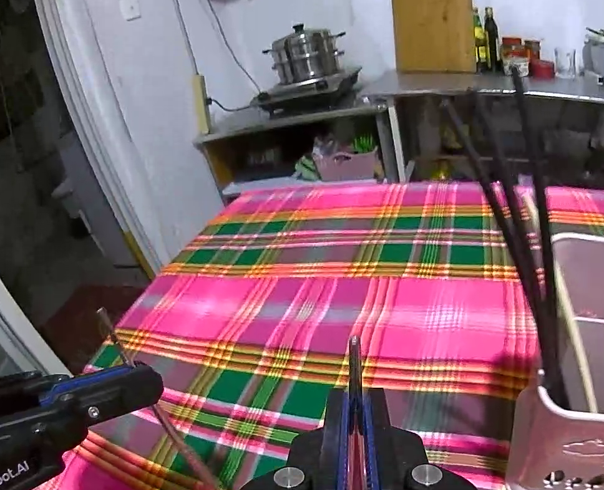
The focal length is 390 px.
Checking: how far is point 60,219 from point 389,174? Use metres. Just the number.
=> 2.87
Is point 246,385 further back in the scene than point 324,93? (Y/N)
=> N
Next: point 60,219 or point 234,72, which is closer to the camera?
=> point 234,72
